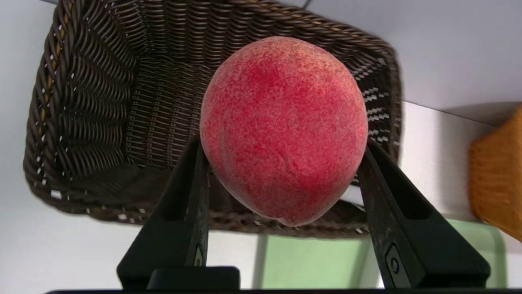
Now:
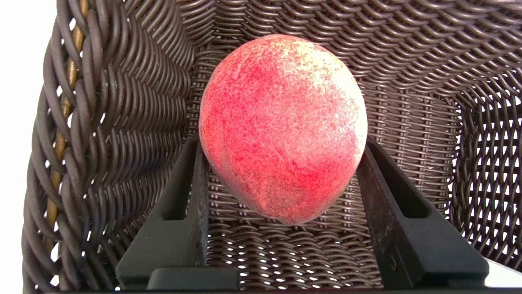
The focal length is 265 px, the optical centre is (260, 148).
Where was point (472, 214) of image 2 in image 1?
hidden
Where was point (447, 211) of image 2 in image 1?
hidden
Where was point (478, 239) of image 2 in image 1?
hidden
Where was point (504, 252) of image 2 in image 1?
hidden
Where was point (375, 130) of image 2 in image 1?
hidden
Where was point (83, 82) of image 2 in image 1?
[63, 53]
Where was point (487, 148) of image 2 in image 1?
hidden
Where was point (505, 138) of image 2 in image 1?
hidden
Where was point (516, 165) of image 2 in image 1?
hidden
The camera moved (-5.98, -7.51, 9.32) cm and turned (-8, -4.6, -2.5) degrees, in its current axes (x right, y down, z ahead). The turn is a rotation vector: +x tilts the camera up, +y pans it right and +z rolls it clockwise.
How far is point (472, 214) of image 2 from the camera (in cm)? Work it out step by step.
Same point in image 1: hidden, so can't triangulate
Estimated depth ≈ 21.1 cm
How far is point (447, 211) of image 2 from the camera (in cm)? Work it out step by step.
Same point in image 1: hidden, so can't triangulate
Estimated depth ≈ 22.8 cm
